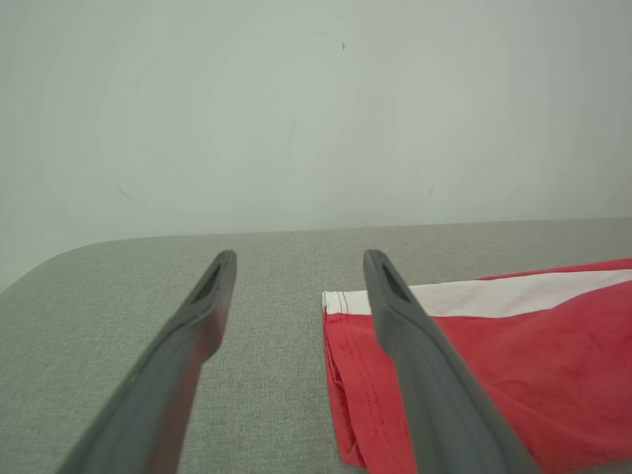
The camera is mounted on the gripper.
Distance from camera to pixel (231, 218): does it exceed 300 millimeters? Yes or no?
Yes.
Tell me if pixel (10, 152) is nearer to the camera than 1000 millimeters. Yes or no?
Yes.
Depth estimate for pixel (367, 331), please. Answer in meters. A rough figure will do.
0.25 meters.
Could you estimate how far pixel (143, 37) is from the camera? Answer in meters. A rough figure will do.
0.43 meters.
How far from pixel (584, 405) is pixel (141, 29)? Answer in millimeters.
594 millimeters.
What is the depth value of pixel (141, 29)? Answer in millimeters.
431 millimeters.
